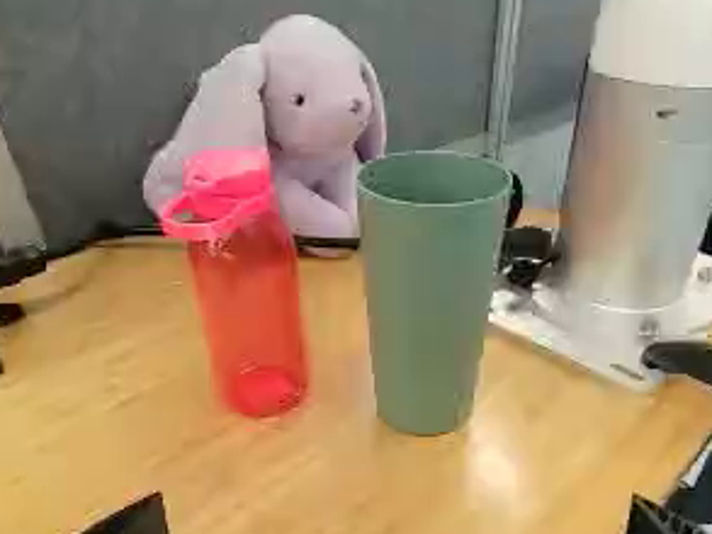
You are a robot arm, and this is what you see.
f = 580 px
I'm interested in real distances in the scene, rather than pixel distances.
What distance is there between pixel (112, 30) and pixel (202, 459)? Roughly 484 mm
Compare the depth of pixel (112, 30) and pixel (390, 367); which is closer to the camera? Pixel (390, 367)
From where the camera stands, is pixel (572, 27) or pixel (657, 190) closer? Pixel (657, 190)
Pixel (202, 530) is how far from the camera? Roughly 314 mm
